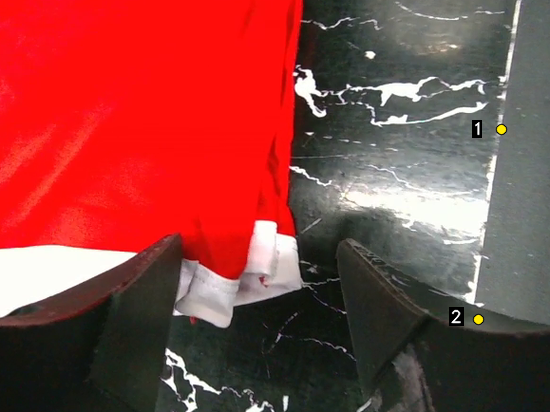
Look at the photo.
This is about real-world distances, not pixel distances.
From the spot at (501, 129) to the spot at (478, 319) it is four inches.
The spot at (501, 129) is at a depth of six inches.
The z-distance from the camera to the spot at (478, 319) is three inches.
